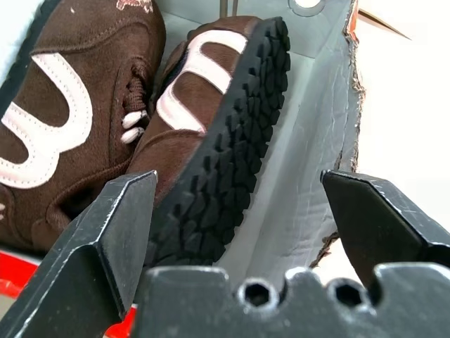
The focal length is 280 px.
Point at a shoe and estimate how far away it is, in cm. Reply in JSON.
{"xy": [205, 139], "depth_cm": 13.2}
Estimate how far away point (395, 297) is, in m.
0.051
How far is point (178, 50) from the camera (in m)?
0.157
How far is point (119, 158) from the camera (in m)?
0.169
